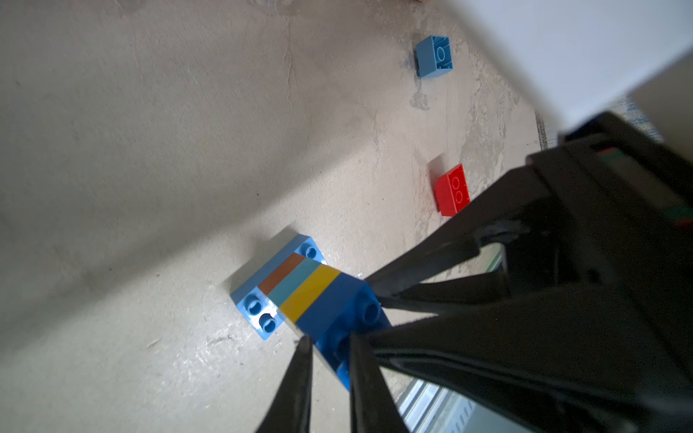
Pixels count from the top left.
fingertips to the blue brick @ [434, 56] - right by 10 cm, then up by 11 cm, then forward by 21 cm
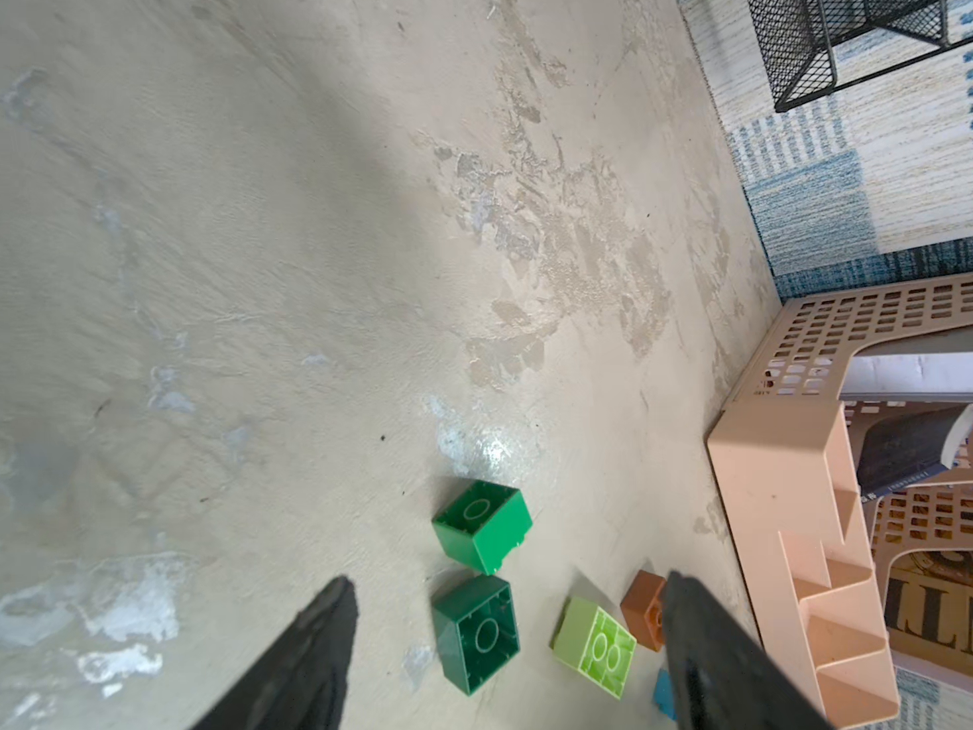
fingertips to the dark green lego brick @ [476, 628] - left by 2 cm, then down by 10 cm, then forward by 6 cm
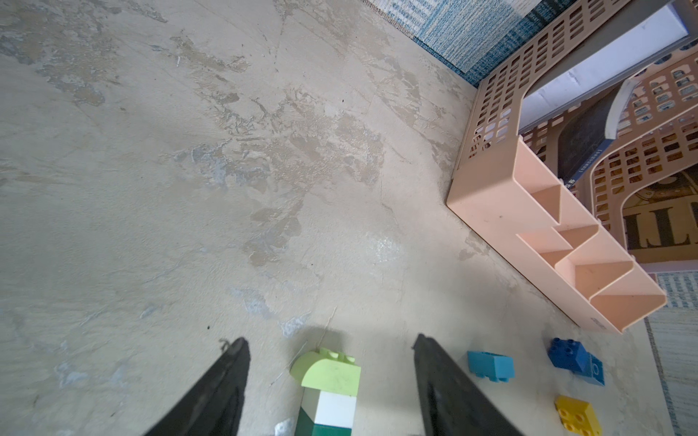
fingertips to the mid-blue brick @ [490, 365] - right by 16 cm, then down by 16 cm, then forward by 10 cm
